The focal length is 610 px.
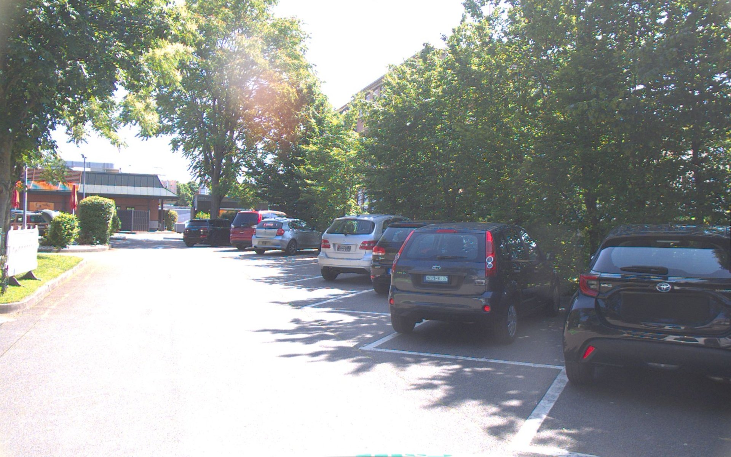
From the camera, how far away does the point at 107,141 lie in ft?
72.8

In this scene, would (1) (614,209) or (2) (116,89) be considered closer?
(1) (614,209)

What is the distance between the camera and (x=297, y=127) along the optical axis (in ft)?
114

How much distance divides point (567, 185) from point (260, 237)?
15756 millimetres

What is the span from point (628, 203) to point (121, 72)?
11613 millimetres

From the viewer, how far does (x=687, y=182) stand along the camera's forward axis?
407 inches

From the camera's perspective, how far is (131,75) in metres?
14.2

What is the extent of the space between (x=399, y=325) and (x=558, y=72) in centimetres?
519

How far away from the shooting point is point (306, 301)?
1163 centimetres

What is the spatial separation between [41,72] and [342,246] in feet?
24.0

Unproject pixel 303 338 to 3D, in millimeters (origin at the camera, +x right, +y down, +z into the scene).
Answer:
(-900, 1431, 8142)

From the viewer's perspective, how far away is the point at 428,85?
54.1ft

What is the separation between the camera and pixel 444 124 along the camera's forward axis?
1671 centimetres

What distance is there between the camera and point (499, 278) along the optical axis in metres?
7.47

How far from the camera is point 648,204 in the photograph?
1047cm

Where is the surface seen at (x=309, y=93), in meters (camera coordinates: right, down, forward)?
(-3.65, -7.36, 36.19)

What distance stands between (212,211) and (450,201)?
81.8ft

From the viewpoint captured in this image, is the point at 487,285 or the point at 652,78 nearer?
the point at 487,285

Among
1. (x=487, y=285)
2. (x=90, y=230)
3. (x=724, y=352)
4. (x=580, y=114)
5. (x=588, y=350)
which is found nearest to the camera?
(x=724, y=352)

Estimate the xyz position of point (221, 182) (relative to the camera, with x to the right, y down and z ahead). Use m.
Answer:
(-10.04, -2.70, 41.27)

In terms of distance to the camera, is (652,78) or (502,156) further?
(502,156)

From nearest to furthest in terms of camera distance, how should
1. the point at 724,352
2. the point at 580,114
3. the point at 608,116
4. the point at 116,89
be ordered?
the point at 724,352 < the point at 608,116 < the point at 580,114 < the point at 116,89

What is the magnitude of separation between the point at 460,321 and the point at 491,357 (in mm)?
608
